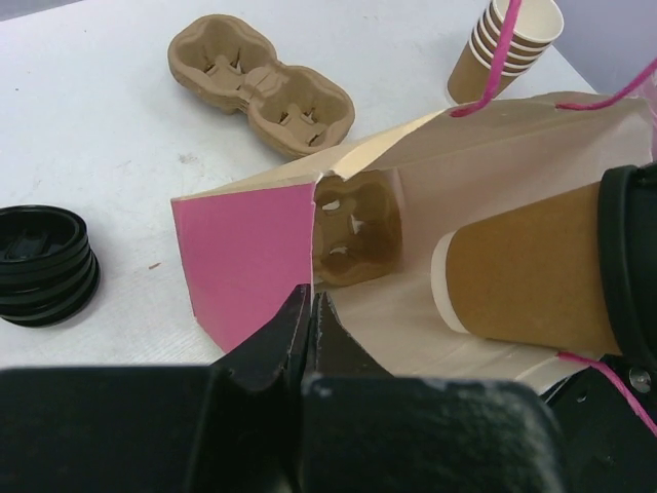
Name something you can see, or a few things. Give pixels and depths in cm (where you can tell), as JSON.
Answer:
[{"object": "paper bag", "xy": [246, 257]}, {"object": "takeout coffee", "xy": [534, 267], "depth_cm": 18.0}]

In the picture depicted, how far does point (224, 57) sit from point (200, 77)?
75 mm

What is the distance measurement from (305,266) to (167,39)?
1.608 feet

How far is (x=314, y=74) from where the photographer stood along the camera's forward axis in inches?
18.06

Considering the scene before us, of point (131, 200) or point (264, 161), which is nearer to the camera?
point (131, 200)

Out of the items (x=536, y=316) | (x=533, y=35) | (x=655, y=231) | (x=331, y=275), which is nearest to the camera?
(x=655, y=231)

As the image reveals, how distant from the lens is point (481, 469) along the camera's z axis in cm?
2.8

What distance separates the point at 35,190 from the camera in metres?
0.406

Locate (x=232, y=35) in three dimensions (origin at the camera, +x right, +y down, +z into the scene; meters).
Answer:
(-0.109, -0.250, 0.465)

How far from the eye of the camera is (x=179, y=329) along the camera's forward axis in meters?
0.390

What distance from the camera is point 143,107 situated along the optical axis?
0.464 metres

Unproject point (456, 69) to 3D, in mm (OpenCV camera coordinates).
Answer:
(175, -244, 539)

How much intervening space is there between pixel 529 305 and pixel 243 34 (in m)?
0.432

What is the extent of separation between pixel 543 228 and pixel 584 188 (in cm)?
2.4

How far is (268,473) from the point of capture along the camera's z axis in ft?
0.206

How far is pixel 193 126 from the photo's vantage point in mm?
470

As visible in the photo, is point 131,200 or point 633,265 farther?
point 131,200

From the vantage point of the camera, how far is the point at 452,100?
0.568 meters
